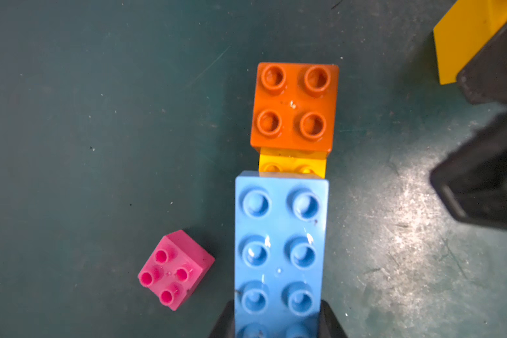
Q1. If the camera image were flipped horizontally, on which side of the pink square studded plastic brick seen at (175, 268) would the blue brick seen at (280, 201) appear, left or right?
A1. Left

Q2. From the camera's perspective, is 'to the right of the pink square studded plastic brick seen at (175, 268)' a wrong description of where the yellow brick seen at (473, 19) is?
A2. No

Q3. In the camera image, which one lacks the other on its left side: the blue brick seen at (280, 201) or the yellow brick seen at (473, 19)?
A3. The blue brick

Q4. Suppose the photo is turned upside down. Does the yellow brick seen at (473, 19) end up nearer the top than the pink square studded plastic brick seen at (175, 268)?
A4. No

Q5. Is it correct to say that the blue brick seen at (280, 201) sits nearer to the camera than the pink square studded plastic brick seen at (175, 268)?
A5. Yes

